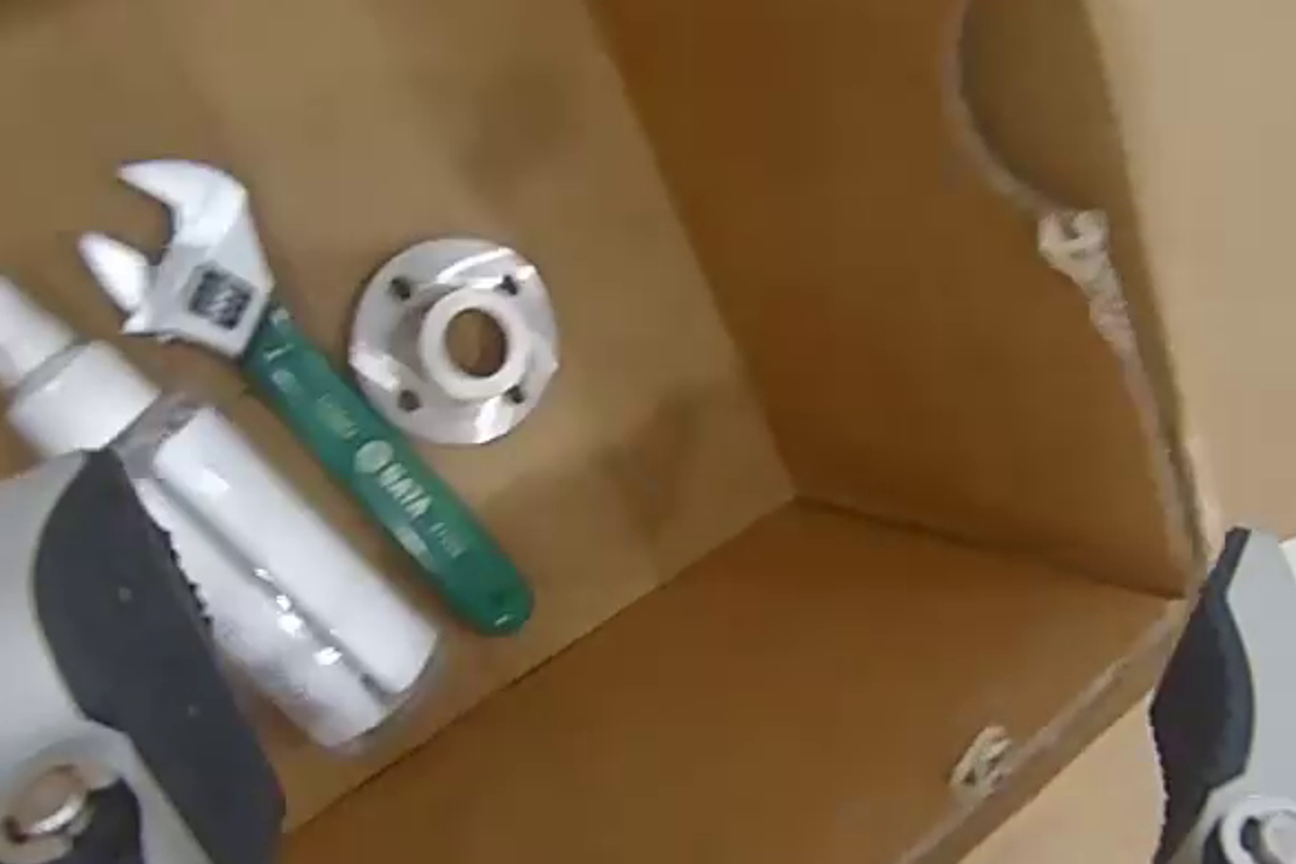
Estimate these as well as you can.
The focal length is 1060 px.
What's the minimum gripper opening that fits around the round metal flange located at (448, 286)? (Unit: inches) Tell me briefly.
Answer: My estimate is 1.8 in.
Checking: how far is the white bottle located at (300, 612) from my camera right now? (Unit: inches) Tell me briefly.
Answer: That's 8.8 in.
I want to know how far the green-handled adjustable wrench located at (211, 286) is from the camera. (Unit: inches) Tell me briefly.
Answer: The depth is 8.2 in.
